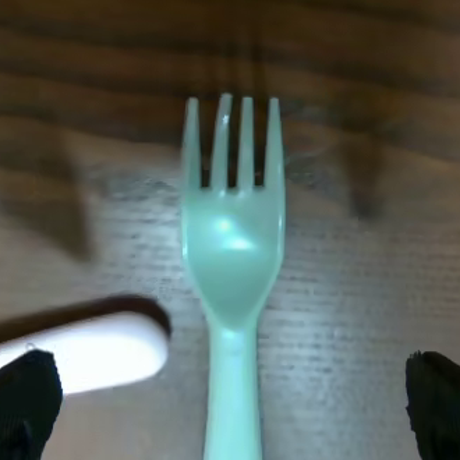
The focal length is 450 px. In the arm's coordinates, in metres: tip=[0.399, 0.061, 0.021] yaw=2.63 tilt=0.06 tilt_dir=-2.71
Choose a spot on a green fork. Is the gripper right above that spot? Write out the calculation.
Green fork: pixel (232, 262)
Where the gripper would land: (221, 306)
Offset right in the image ≈ 0.003 m
Offset up in the image ≈ 0.013 m
Image right, in the arm's axes = (cos(yaw), sin(yaw)) = (cos(2.63), sin(2.63)) = (-0.872, 0.490)
Image up, in the arm's axes = (-sin(yaw), cos(yaw)) = (-0.490, -0.872)
Move = offset right · image right + offset up · image up = 0.003 · (-0.872, 0.490) + 0.013 · (-0.490, -0.872) = (-0.009, -0.010) m
New position = tip + move = (0.399, 0.061) + (-0.009, -0.010) = (0.390, 0.051) m
Distance to move = √((-0.009)² + (-0.010)²) = 0.013 m
Lined up (within 0.02 m)? 0.013 < 0.02, so yes
